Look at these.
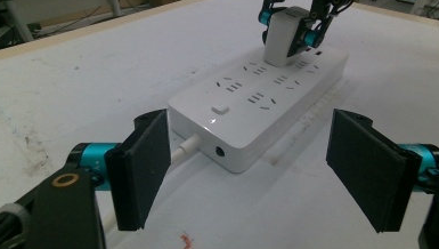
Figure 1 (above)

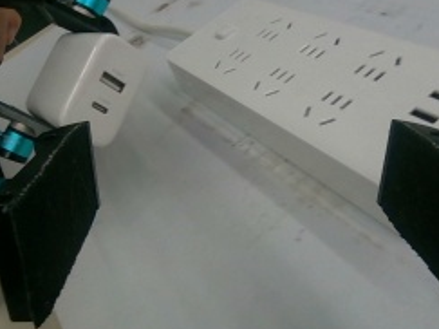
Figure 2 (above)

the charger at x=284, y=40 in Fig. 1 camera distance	24.9 cm
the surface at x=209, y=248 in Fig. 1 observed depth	15.4 cm
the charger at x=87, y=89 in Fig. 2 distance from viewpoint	16.4 cm
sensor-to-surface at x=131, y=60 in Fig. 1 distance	33.4 cm
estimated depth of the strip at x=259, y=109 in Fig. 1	21.1 cm
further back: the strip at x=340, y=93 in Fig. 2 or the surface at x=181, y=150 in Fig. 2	the surface at x=181, y=150 in Fig. 2
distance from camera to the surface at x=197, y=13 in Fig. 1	48.1 cm
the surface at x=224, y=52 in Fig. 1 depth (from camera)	35.7 cm
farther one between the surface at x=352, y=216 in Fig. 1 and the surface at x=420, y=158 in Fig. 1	the surface at x=352, y=216 in Fig. 1
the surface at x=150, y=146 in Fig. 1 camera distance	8.8 cm
